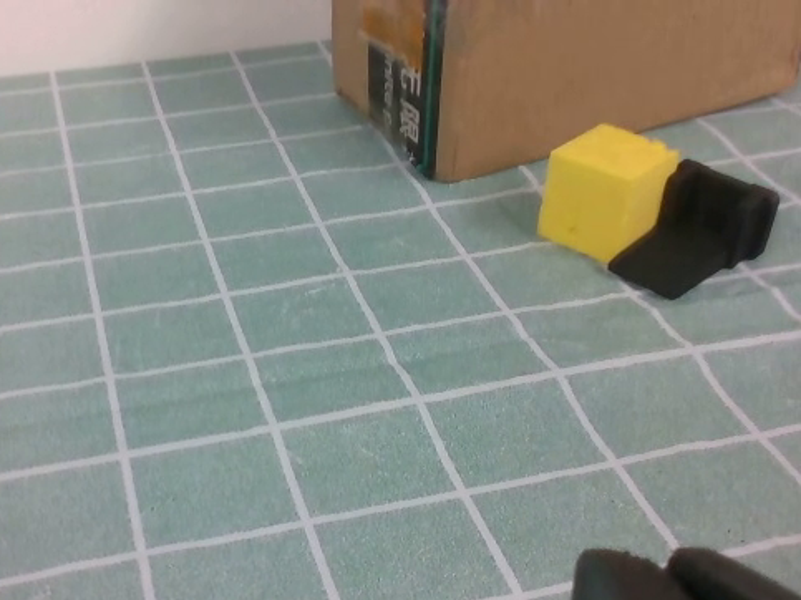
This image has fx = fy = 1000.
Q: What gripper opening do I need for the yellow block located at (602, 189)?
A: 4.4 cm
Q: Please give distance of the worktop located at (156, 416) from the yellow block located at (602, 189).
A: 19.2 cm
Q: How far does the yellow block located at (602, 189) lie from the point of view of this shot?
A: 38.4 cm
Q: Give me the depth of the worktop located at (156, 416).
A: 34.1 cm
